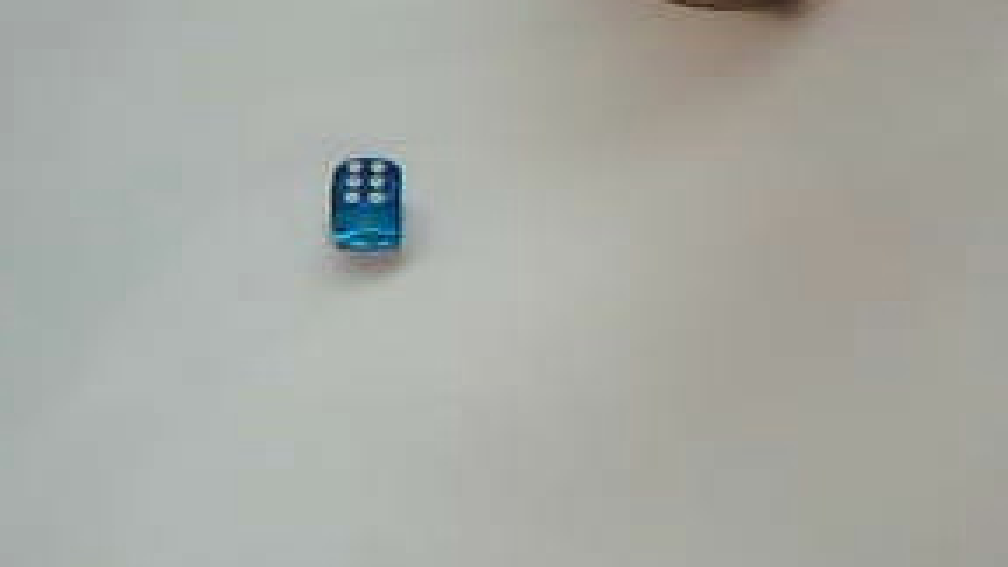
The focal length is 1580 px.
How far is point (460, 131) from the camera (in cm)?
28.5
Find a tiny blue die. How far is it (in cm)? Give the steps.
Pixel: (365, 180)
Endpoints: (365, 159), (365, 253)
Span in the image = 253 − 159 = 94 px
Actual span ≈ 1.6 cm
Distance = focal length × actual span / span in the image = 1580 × 1.6 / 94 = 26.9 cm
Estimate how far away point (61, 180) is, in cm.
27.5
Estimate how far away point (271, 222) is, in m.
0.272
